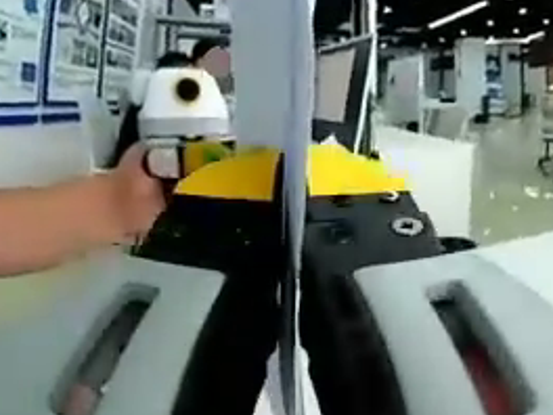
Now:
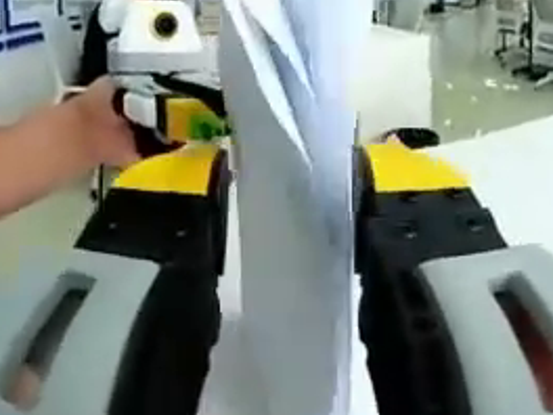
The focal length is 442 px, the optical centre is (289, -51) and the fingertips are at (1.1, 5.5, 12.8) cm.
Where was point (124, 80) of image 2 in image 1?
[152, 142]
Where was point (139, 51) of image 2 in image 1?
[167, 116]
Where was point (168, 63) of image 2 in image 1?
[194, 128]
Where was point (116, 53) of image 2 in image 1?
[146, 119]
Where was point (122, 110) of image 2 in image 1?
[148, 167]
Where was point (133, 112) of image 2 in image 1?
[157, 166]
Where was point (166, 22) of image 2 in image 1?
[193, 87]
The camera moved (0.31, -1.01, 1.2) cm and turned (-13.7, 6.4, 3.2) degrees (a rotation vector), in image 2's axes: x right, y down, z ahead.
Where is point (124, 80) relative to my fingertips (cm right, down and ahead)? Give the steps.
In image 1: (152, 142)
Lens distortion: too large to triangulate
Estimated depth ≈ 32.3 cm
Right of the camera ≈ -13.1 cm
Down from the camera ≈ 10.4 cm
From the fingertips = (right, down, depth) - fingertips = (-13.1, 10.4, 32.3) - (1.1, 5.5, 12.8) = (-14.2, 4.9, 19.5) cm
Between the fingers? no
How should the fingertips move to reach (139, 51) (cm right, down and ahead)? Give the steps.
In image 1: (167, 116)
Lens distortion: too large to triangulate
Estimated depth ≈ 33.6 cm
Right of the camera ≈ -12.1 cm
Down from the camera ≈ 8.2 cm
From the fingertips = (right, down, depth) - fingertips = (-12.1, 8.2, 33.6) - (1.1, 5.5, 12.8) = (-13.2, 2.7, 20.8) cm
Between the fingers? no
